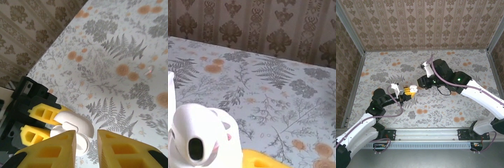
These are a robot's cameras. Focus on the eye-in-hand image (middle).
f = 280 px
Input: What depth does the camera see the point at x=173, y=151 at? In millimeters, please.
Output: 67 mm.
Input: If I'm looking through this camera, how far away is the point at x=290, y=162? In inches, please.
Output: 17.2 in.
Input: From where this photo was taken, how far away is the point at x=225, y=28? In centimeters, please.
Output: 80.8 cm.
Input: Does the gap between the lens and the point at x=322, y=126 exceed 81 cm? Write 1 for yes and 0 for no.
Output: 0
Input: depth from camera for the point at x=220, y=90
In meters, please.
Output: 0.578 m.
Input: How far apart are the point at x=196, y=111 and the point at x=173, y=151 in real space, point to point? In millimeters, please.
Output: 11 mm.
